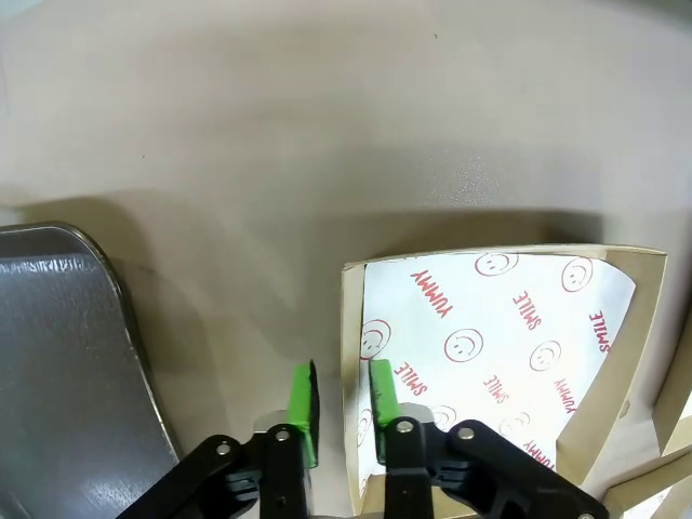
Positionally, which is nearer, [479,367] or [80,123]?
[80,123]

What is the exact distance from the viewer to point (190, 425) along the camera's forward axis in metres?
0.184

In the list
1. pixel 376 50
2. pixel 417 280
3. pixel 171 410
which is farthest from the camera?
pixel 171 410

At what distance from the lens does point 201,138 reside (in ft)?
0.445

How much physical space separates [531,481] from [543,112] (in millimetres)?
129

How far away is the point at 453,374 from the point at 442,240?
6.4 centimetres

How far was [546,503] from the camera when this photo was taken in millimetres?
65

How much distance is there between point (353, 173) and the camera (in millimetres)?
141

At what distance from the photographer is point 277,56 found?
0.126 m

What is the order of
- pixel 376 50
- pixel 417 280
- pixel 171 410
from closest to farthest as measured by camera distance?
pixel 376 50, pixel 417 280, pixel 171 410

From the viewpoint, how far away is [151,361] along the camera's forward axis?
17.0cm

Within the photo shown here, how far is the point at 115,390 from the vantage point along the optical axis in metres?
0.173

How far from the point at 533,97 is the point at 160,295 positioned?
0.175 metres

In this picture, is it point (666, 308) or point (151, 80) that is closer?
point (151, 80)

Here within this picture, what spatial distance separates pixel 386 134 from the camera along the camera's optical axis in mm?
136

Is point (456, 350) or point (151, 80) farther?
point (456, 350)

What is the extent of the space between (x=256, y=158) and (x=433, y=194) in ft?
0.220

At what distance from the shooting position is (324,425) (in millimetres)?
182

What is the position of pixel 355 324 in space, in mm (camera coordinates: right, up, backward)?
(4, -23, -150)

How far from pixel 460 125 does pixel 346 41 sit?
5.2 centimetres

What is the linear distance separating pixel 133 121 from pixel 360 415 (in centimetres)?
15.6

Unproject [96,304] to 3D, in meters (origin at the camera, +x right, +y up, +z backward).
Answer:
(-0.115, -0.018, -0.156)

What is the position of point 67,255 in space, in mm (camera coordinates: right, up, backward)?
(-126, 4, -147)
